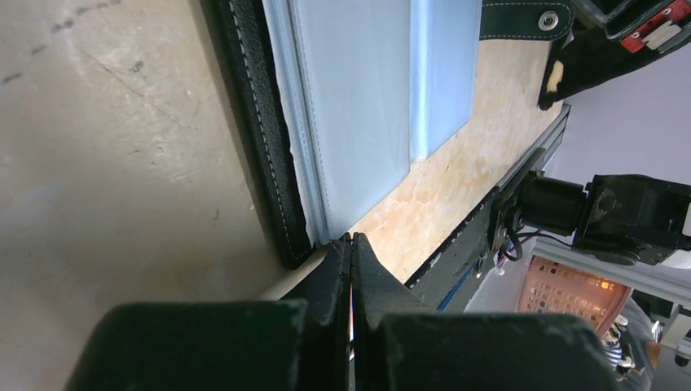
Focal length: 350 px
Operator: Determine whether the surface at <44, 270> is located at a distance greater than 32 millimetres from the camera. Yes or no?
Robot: yes
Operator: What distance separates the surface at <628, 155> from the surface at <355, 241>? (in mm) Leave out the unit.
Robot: 675
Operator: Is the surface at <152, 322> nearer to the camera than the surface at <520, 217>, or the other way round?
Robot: surface at <152, 322>
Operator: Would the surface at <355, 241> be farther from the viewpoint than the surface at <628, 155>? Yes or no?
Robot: no
